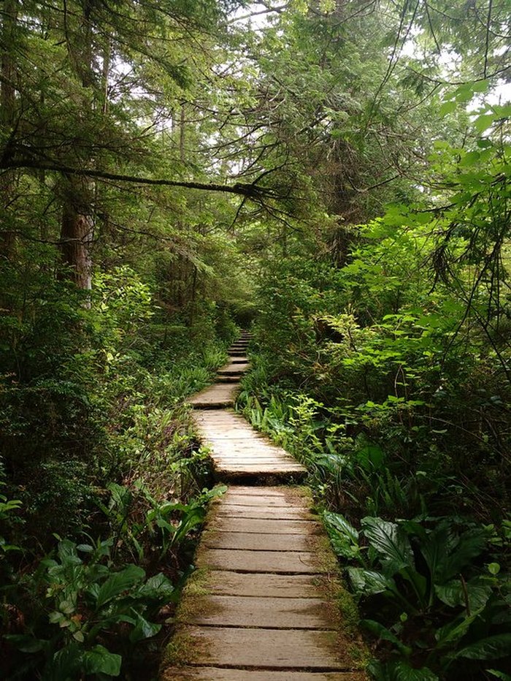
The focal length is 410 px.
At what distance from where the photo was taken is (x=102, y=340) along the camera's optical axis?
555 centimetres

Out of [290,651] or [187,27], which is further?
[187,27]

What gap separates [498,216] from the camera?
2.76 meters

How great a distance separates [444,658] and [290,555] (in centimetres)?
123

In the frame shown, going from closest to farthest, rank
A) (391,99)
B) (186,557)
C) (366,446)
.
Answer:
(186,557) < (366,446) < (391,99)

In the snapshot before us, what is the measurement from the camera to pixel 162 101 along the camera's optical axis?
5754mm

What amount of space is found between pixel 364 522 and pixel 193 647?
1.55 m

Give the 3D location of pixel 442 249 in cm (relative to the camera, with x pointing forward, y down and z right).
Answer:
(295, -66, 136)

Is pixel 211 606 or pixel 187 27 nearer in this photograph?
pixel 211 606

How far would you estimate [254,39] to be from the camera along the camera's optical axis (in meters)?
5.69

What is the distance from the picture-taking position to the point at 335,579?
9.75 ft

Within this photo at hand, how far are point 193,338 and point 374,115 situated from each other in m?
10.3

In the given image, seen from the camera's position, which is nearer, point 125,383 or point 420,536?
point 420,536

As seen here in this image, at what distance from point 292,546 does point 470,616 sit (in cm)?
142

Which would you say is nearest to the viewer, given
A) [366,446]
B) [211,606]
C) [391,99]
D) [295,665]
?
[295,665]

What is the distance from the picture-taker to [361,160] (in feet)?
28.1

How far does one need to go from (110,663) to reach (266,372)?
7801mm

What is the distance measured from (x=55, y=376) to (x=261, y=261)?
6802mm

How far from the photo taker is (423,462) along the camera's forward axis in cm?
400

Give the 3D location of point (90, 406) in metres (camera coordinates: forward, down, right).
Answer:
(4.11, 0.67, -1.68)

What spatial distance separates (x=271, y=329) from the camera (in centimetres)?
968

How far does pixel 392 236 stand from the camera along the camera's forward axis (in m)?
3.49

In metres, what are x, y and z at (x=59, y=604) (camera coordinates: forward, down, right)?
(2.56, 1.67, -1.24)
